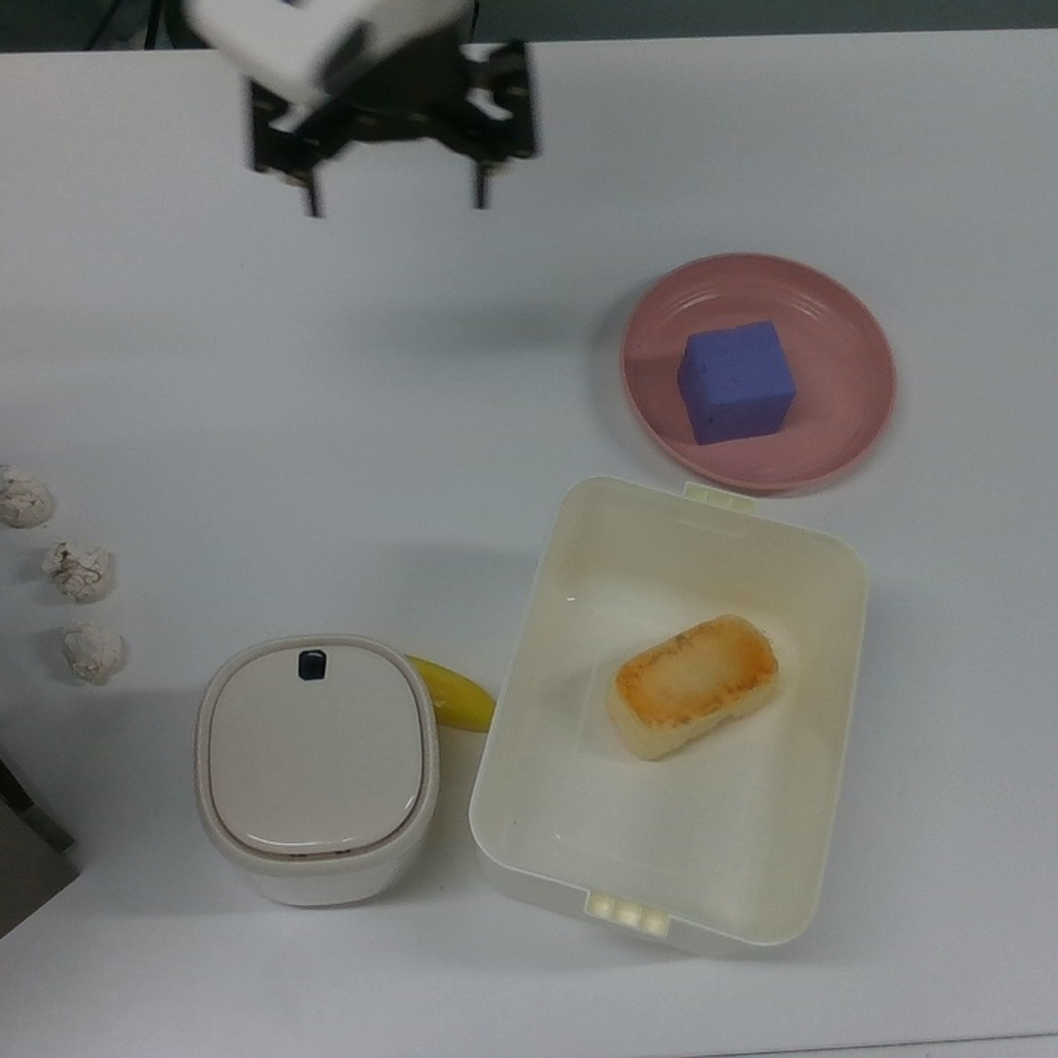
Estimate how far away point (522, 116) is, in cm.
66.1
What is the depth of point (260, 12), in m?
0.533
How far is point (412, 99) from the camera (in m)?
0.612
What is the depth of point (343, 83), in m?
0.603
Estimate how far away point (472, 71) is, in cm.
64.4
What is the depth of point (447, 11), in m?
0.582
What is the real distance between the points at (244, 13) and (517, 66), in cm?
16.1
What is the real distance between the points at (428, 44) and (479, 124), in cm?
11.1
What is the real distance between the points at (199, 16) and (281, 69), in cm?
4.6
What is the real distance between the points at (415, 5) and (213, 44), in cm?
8.6
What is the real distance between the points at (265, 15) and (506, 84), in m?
0.150
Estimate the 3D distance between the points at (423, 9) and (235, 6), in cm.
7.9
